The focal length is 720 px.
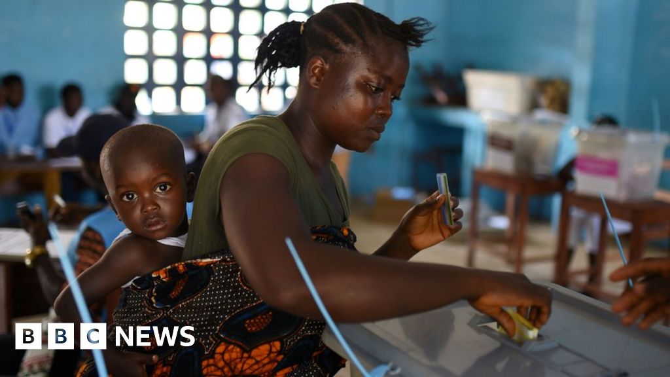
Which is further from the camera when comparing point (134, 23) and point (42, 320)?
point (134, 23)

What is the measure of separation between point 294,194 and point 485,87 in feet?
18.6

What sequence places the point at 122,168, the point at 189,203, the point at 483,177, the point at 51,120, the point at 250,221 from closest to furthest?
the point at 250,221, the point at 122,168, the point at 189,203, the point at 483,177, the point at 51,120

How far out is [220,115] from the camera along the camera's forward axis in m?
5.81

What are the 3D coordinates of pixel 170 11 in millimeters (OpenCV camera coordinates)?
(-1474, -1585, 6410)

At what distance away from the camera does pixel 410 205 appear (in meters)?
6.53

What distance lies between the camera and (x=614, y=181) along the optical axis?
3.76 meters

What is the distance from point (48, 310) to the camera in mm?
2654

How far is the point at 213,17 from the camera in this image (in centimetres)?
662

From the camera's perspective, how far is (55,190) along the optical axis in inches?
190

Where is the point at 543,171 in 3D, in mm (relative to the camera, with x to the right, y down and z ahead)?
(1336, -107, 4590)

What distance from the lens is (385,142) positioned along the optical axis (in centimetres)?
739

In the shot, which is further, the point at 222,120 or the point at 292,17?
the point at 292,17

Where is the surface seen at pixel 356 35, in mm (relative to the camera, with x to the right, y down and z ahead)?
(34, -241, 1128)

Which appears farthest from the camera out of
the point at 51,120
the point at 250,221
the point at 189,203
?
the point at 51,120

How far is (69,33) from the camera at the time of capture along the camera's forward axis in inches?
235

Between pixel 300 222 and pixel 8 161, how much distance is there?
4419 mm

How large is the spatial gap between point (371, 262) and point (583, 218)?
13.3ft

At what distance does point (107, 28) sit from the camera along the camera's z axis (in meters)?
6.11

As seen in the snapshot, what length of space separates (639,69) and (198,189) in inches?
210

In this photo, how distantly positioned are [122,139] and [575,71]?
5101 millimetres

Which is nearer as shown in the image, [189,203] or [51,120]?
[189,203]

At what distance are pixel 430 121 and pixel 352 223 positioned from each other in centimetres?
174
